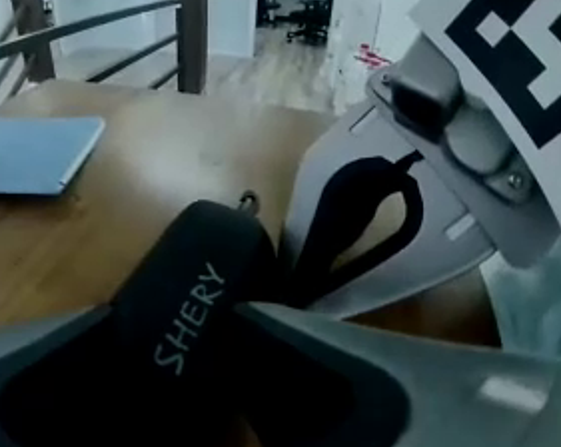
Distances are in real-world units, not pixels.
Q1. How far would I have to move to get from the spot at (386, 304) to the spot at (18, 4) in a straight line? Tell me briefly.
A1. Roughly 271.2 cm.

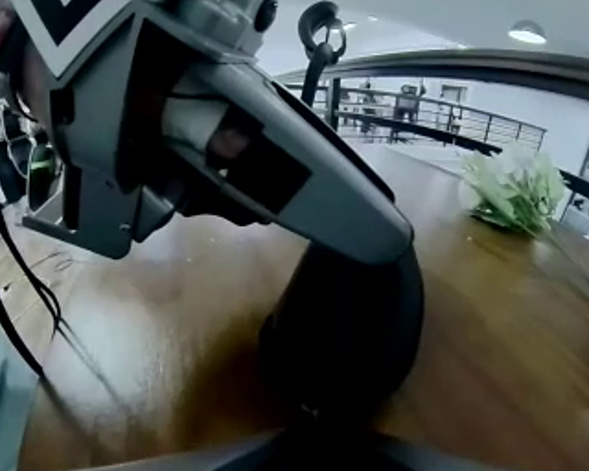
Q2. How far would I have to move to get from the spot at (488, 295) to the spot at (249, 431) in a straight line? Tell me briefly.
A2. Roughly 19.2 cm.

